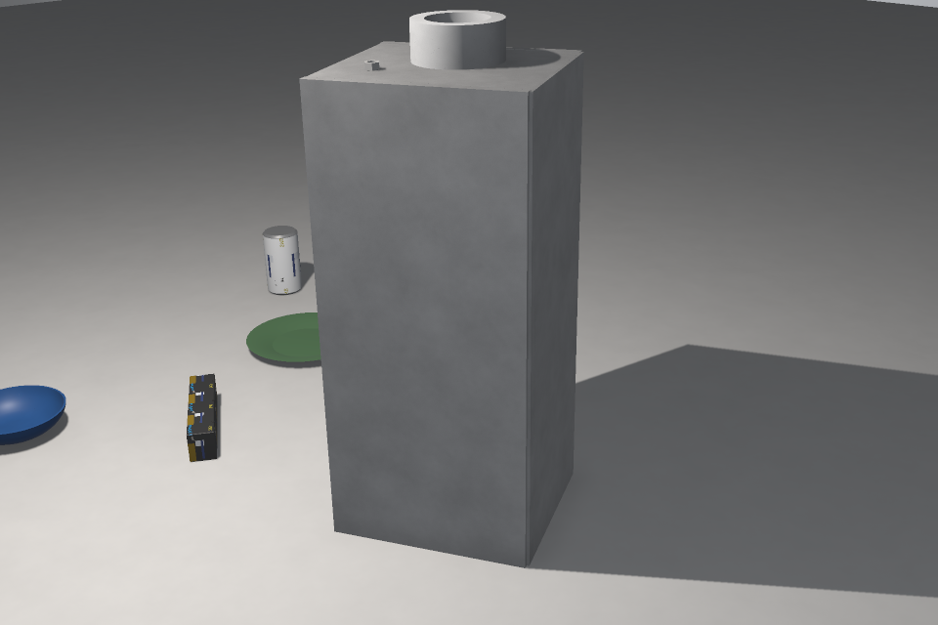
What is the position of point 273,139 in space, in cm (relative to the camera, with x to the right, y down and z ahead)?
(-57.0, -50.4, 322.2)

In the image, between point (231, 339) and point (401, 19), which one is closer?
point (231, 339)

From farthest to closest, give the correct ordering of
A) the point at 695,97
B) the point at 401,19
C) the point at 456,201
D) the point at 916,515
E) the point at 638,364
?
the point at 401,19, the point at 695,97, the point at 638,364, the point at 916,515, the point at 456,201

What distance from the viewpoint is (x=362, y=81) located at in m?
1.167

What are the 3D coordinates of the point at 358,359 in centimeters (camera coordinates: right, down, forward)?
(-13.0, 5.6, 130.2)

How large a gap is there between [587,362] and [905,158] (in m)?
1.526

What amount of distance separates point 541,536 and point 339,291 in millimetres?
407

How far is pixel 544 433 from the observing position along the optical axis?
134.0 centimetres

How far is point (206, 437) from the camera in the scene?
5.145ft

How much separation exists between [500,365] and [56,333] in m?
1.082

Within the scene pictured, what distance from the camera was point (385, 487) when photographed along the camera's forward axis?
53.64 inches

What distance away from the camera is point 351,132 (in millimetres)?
1189

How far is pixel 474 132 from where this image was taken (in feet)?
3.751

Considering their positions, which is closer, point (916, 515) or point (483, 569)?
point (483, 569)

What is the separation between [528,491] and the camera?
1.303 metres

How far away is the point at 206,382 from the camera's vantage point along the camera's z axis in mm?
1708

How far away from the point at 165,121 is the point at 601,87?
4.749 feet
